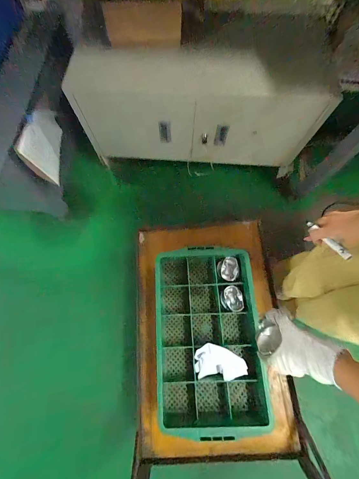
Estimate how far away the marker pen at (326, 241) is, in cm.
52.1
